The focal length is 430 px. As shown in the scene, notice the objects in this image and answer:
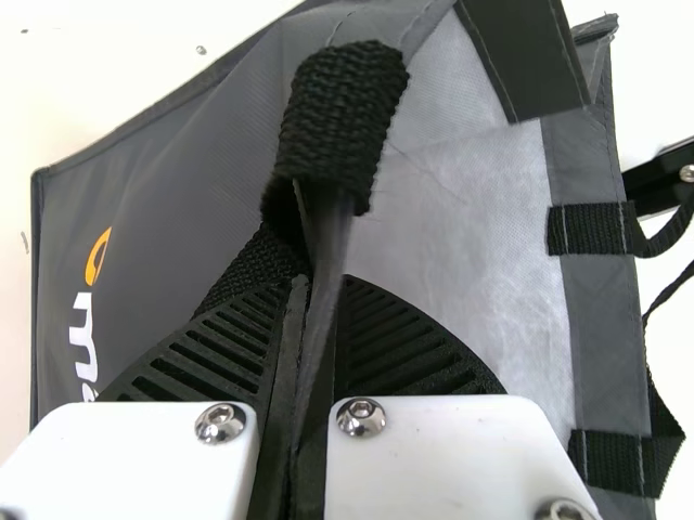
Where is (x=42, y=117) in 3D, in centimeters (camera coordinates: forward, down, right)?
(46.6, -15.7, -33.7)

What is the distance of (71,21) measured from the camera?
514 millimetres

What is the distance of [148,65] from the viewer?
0.555 meters

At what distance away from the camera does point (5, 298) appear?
1.326 ft

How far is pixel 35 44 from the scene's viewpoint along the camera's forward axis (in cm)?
48.4

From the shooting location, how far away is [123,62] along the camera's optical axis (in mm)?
536

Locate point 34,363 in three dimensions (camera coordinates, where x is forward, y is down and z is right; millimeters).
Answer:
(394, 98, -293)

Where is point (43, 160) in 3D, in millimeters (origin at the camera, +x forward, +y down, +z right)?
(454, -106, -327)

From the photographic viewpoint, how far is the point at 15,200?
1.414ft

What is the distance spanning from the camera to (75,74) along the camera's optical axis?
0.498m

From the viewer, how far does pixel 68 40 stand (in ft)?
1.660

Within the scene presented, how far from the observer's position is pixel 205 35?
614 millimetres
